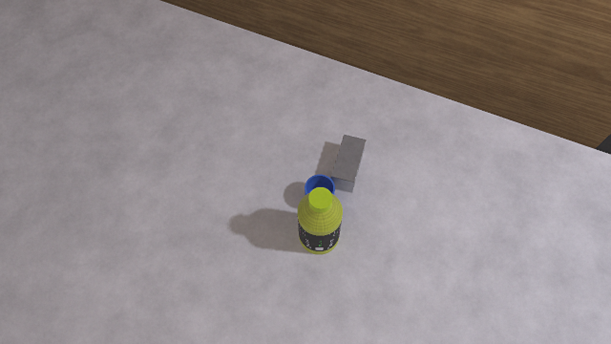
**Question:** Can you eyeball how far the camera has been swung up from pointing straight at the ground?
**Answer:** ~29°.

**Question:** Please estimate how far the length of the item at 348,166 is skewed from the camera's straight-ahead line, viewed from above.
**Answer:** ~18°.

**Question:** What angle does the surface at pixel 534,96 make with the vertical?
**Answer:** ~0°.

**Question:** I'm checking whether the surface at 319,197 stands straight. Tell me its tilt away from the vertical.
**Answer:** ~90°.

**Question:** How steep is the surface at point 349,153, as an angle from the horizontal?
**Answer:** ~0°.

